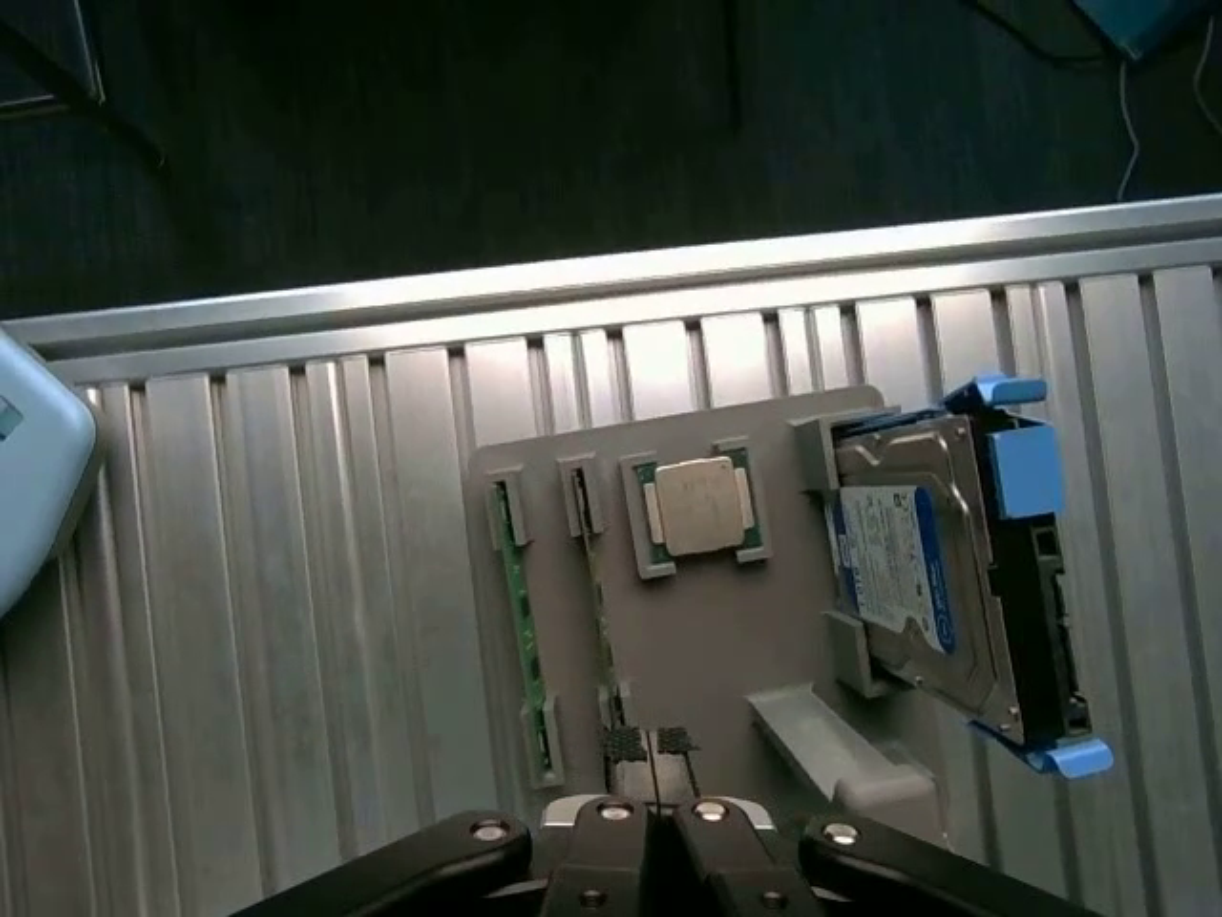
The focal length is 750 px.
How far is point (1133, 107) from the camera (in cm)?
131.8
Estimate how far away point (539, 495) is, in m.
0.37
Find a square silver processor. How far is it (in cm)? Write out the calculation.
Pixel: (697, 495)
Endpoints: (651, 516), (741, 498)
Apparent span = sqrt((741 - 651)**2 + (516 - 498)**2) = 92 px
Actual span ~ 4.3 cm
Distance = focal length * actual span / apparent span = 750 * 4.3 / 92 = 35.1 cm
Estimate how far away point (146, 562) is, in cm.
37.1
